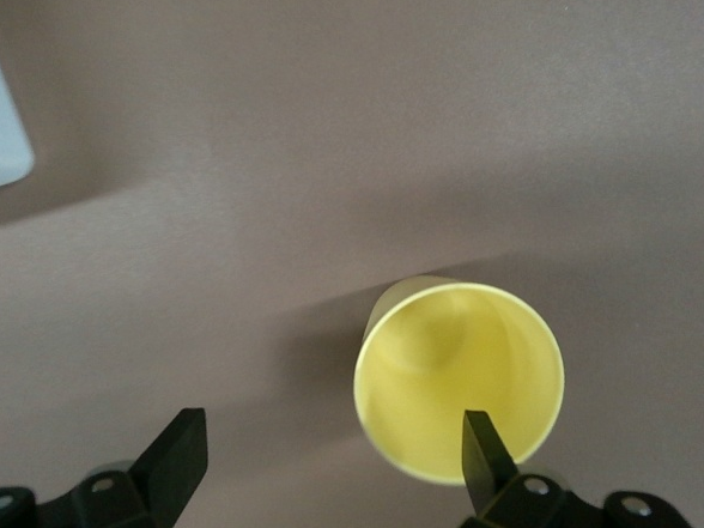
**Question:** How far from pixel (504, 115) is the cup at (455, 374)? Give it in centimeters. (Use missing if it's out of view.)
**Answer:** 13.5 cm

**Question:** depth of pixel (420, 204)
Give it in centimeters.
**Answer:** 24.1 cm

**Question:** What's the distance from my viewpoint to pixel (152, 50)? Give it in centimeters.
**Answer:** 22.9 cm

